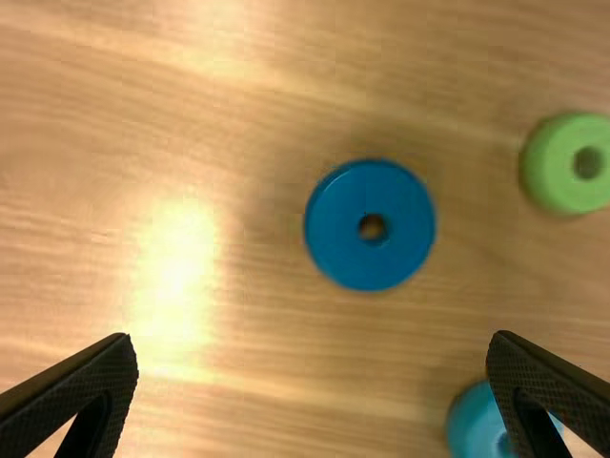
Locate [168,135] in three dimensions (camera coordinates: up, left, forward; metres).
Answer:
(0.046, 0.070, 0.186)

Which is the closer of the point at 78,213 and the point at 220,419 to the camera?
the point at 78,213

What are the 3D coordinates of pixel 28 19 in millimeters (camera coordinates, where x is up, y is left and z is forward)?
(98, 132, 174)

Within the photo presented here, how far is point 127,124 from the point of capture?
18.4cm

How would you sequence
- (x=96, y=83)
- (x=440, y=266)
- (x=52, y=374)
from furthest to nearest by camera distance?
1. (x=440, y=266)
2. (x=96, y=83)
3. (x=52, y=374)

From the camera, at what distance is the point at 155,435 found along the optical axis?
0.21 m

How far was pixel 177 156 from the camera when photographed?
187 millimetres

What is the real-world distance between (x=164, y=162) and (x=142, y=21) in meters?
0.07

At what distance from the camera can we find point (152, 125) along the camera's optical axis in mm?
185

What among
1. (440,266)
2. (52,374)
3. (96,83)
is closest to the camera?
(52,374)

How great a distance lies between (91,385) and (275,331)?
0.468 feet

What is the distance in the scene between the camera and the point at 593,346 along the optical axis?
0.718ft

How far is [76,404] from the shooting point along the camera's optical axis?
62 mm

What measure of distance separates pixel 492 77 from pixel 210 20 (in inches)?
5.75

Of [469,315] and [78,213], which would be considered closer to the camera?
[78,213]

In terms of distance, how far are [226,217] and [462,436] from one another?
6.87 inches

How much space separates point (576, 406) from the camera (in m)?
0.06

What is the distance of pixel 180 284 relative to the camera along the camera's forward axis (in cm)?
19.7

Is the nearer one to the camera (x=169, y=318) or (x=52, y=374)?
(x=52, y=374)

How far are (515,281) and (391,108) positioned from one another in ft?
0.39

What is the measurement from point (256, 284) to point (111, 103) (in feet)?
0.38

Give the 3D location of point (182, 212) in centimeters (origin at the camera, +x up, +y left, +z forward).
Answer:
(0.8, 6.5, 19.2)

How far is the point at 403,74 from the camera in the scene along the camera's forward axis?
0.19m
